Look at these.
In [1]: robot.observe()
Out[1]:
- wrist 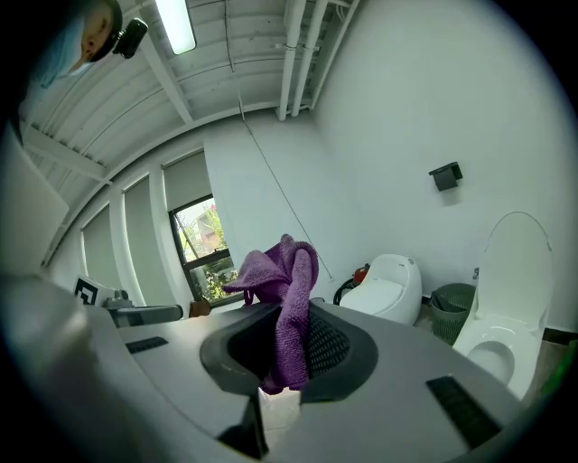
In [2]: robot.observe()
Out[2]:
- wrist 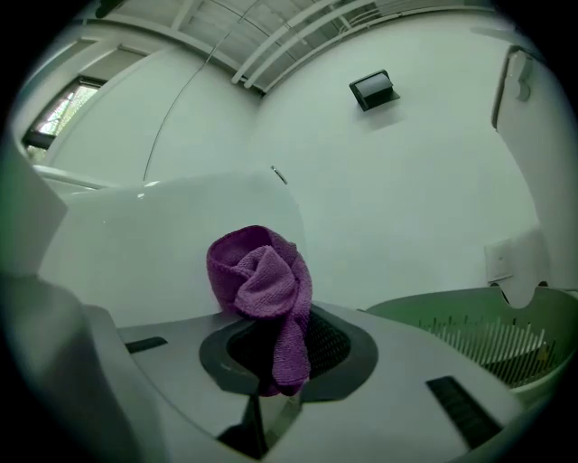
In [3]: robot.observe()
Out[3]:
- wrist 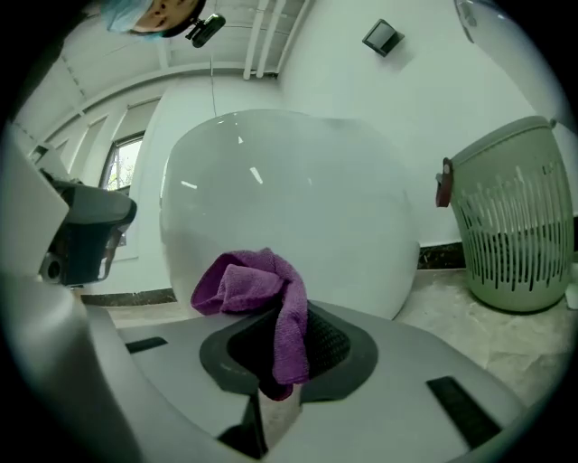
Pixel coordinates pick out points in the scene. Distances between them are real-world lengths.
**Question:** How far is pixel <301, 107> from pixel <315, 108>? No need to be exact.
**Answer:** Roughly 0.3 m

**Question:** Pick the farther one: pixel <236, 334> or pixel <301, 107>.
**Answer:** Pixel <301, 107>

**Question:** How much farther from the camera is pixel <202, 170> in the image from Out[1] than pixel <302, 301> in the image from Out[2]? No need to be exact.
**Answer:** 1.4 m

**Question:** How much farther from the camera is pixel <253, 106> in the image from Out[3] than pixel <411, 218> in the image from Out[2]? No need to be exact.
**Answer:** 0.9 m

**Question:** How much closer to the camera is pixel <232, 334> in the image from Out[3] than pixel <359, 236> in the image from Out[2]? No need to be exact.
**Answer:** 0.3 m

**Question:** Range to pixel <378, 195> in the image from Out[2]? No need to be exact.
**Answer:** Roughly 0.4 m

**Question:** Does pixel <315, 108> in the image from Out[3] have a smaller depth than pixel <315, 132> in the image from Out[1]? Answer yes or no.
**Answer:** Yes

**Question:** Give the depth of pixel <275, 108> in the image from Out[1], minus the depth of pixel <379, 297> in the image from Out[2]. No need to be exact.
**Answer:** 1.2 m

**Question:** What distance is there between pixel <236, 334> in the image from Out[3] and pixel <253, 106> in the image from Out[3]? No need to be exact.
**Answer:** Roughly 1.9 m

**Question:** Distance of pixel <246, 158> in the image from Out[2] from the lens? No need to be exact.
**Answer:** Roughly 1.2 m

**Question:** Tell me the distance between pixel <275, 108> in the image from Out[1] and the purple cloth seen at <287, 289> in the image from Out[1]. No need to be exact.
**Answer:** Roughly 2.3 m

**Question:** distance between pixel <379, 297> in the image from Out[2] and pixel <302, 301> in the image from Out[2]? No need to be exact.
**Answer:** Roughly 0.4 m

